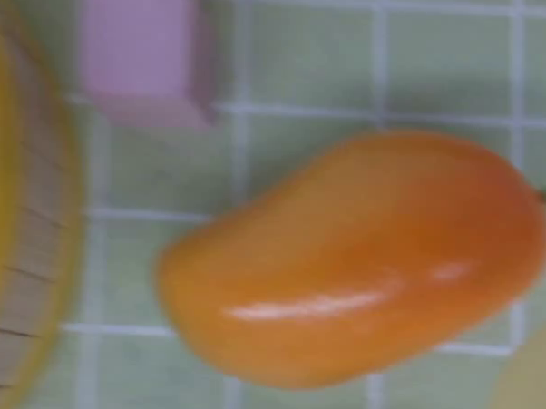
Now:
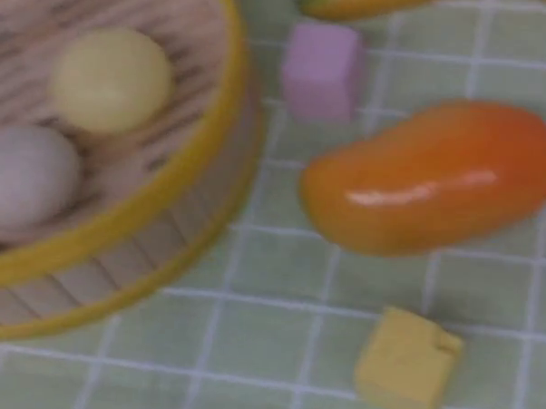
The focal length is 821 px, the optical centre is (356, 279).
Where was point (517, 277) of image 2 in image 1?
[489, 377]
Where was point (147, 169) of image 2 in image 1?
out of view
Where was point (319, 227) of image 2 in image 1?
[204, 357]
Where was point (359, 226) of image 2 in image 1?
[264, 370]
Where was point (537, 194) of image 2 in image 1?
[519, 291]
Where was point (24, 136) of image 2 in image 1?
out of view
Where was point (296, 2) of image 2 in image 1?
out of view
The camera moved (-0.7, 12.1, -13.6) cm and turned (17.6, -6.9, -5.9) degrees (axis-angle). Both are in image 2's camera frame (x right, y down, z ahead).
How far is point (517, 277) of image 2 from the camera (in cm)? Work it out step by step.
Same point in image 1: (489, 377)
Lens distortion: small
Corrected for the turn = (489, 377) rotated by (-17.6, 6.9, 5.9) degrees = (585, 679)
Shift in y = 679 − 277 = 402 px
Pixels from centre = 679 − 279 = 400 px
Depth = (focal length × move down − pixels from centre × move ahead) ÷ shift = (821 × 12.1 − 400 × (-13.6)) ÷ 402 = (9934.1 − (-5440)) ÷ 402 = 15374.1 ÷ 402 = 38.2 cm
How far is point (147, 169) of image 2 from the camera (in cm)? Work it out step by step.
Same point in image 1: out of view, so can't triangulate
Depth by eye ≈ 39.6 cm
